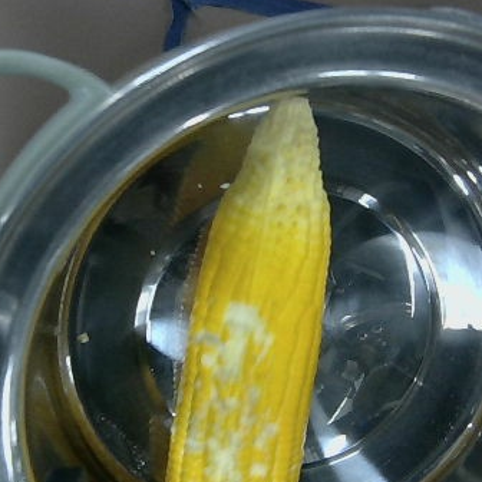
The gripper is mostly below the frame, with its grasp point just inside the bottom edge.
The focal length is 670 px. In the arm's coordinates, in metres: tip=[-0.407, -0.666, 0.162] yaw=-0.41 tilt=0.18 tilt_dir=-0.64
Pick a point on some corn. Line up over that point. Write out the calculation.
Corn: at (260, 296)
Spot straight below the gripper: (232, 372)
Gap right in the image ≈ 0.010 m
Gap up in the image ≈ 0.027 m
Image right, in the arm's axes = (cos(yaw), sin(yaw)) = (cos(-0.41), sin(-0.41)) = (0.917, -0.399)
Image up, in the arm's axes = (-sin(yaw), cos(yaw)) = (0.399, 0.917)
Move = gap right × image right + gap up × image up = 0.010 × (0.917, -0.399) + 0.027 × (0.399, 0.917) = (0.020, 0.021) m
Target = tip + move = (-0.407, -0.666) + (0.020, 0.021) = (-0.387, -0.645) m
Length of the move = √(0.020² + 0.021²) = 0.029 m
Already lined up (within 0.02 m)? 0.029 ≥ 0.02, so no
